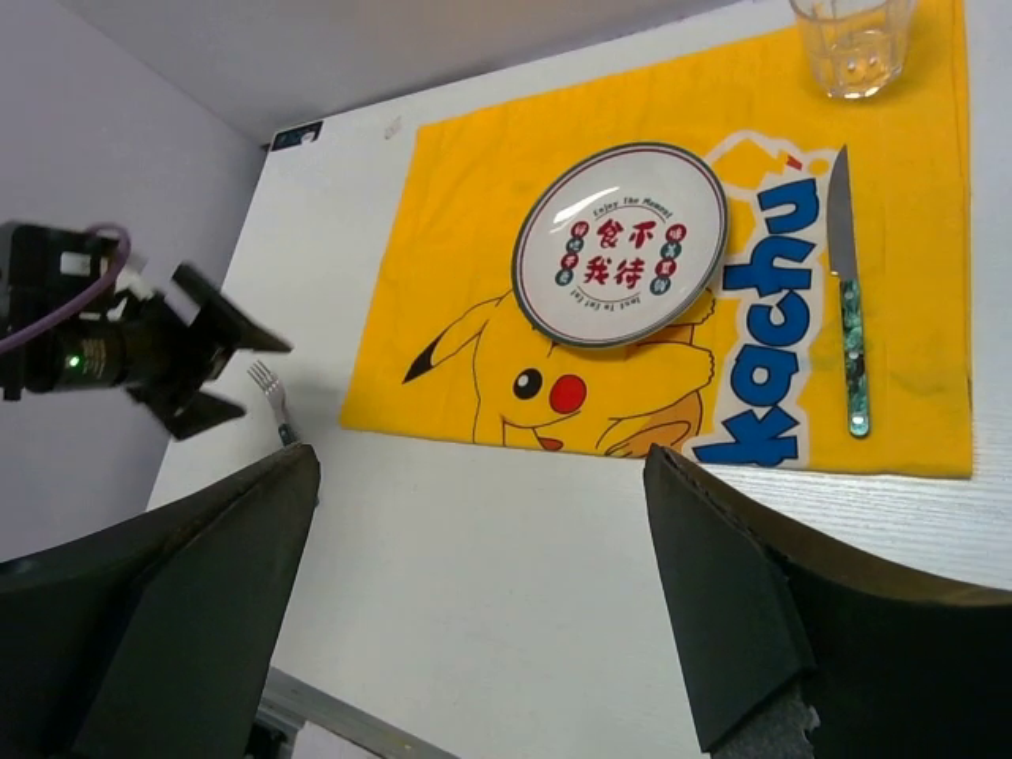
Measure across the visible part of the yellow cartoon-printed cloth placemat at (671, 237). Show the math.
Physical span ≈ 54.7 cm
Edges: (391, 237), (966, 237)
Span in the image = 966 − 391 = 575 px
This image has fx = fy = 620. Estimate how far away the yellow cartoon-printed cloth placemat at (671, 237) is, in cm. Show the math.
Depth = focal length × physical span ÷ span in the image = 620 × 54.7 ÷ 575 = 59.0 cm
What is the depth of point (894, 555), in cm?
38.4
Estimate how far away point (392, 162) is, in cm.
77.7
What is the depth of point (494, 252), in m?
0.636
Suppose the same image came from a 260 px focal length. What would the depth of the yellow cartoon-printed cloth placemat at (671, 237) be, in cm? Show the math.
Depth = focal length × physical span ÷ span in the image = 260 × 54.7 ÷ 575 = 24.7 cm
